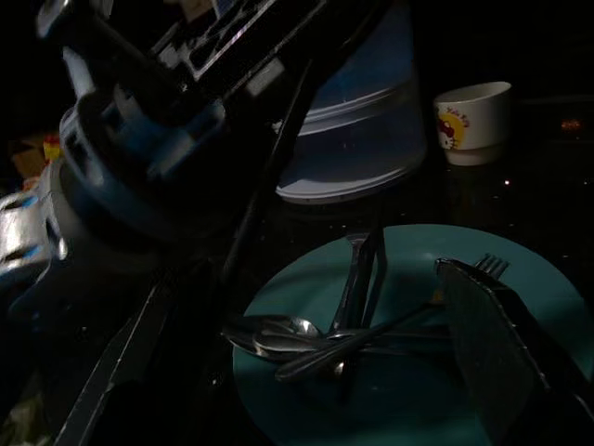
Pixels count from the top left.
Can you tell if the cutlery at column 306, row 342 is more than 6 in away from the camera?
Yes
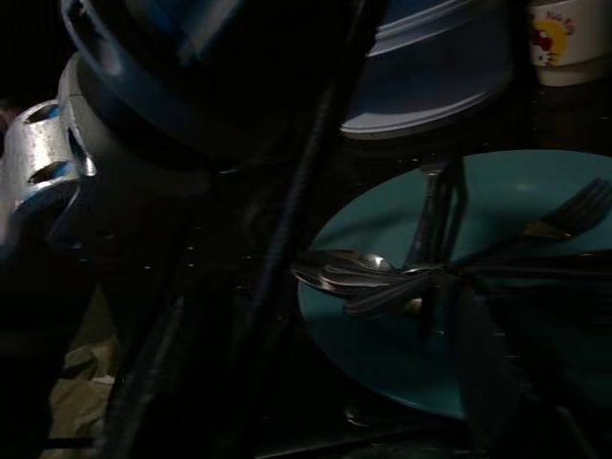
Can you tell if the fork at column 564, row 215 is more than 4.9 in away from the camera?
Yes
